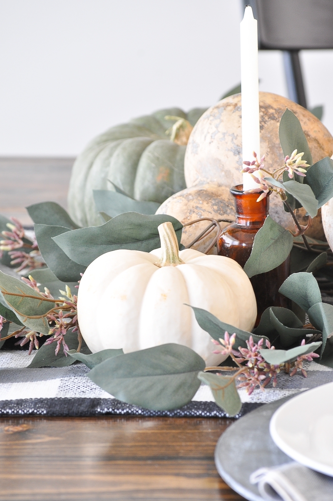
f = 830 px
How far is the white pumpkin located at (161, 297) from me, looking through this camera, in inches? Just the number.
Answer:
27.7
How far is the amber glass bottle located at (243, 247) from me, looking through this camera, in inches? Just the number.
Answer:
30.8
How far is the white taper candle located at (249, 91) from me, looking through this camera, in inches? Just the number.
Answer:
30.0
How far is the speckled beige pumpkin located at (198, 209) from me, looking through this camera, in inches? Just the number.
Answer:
36.4
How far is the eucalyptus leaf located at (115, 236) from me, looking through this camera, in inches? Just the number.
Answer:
30.6
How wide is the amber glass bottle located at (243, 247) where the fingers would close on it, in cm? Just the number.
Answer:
6.6
